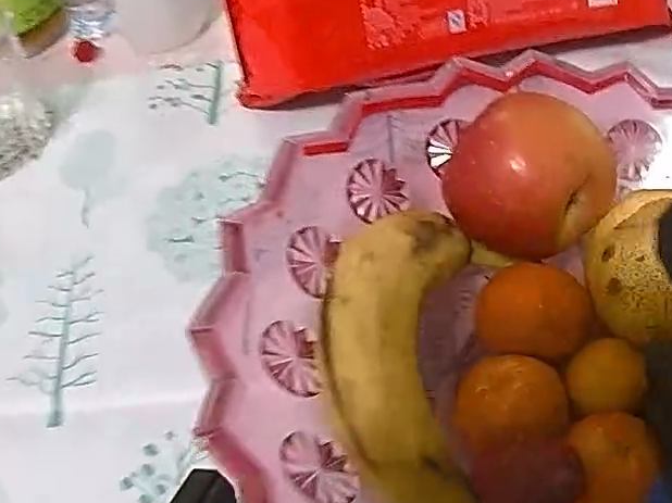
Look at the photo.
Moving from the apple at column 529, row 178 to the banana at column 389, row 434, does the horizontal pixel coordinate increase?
no
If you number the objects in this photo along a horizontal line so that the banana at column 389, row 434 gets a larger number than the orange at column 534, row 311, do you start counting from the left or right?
right
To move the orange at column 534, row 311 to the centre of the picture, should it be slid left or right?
left
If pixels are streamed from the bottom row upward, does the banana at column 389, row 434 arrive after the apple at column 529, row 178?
no
